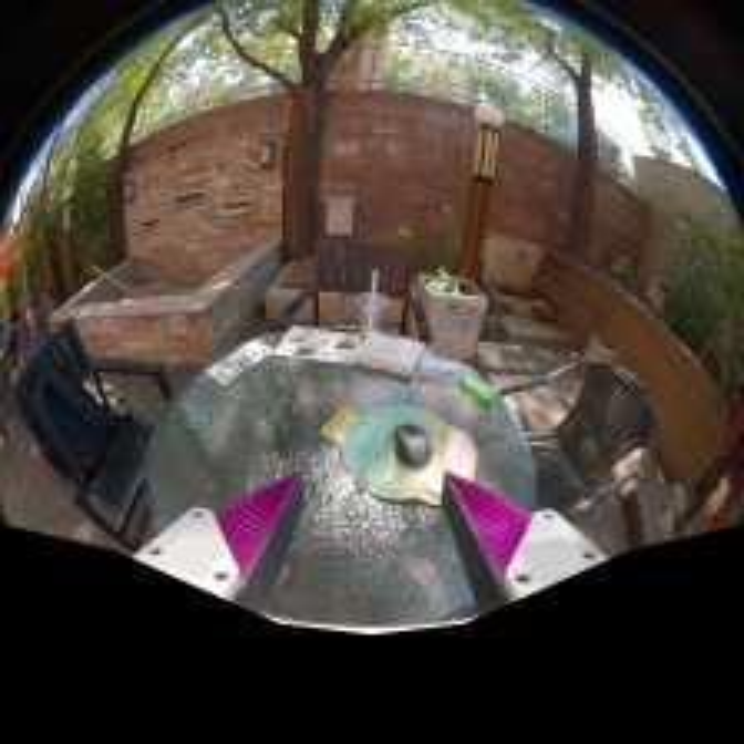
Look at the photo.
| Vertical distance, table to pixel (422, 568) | 0.0 cm |
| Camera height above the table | 42.1 cm |
